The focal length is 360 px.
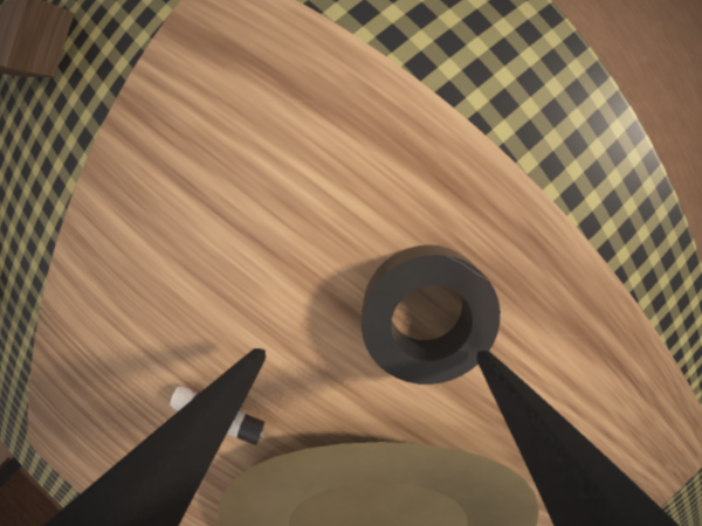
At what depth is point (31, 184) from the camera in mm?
153

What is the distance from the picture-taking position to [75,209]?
15.2 cm

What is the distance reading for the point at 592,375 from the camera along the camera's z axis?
15.4 centimetres

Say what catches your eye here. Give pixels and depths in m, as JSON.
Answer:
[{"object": "plate", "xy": [378, 500], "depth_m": 0.178}, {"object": "block", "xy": [36, 45], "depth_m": 0.111}, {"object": "battery", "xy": [241, 426], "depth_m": 0.160}]

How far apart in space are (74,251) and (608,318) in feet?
0.95

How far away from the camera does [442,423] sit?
0.17 meters

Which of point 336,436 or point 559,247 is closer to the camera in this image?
point 559,247

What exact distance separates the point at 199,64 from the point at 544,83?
0.498 ft

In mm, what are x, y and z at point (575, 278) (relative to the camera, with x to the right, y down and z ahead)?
(104, 7, 143)

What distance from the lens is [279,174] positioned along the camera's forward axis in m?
0.14

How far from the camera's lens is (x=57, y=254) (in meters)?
0.16

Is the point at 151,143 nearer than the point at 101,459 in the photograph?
Yes

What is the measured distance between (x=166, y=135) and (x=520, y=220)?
16.1 cm

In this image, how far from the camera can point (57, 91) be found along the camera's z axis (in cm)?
13.9

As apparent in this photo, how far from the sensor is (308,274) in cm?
15.1

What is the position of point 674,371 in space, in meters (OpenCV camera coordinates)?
(0.203, 0.067, 0.150)

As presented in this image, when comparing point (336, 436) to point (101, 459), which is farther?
point (101, 459)

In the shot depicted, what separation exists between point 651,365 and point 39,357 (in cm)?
40.5
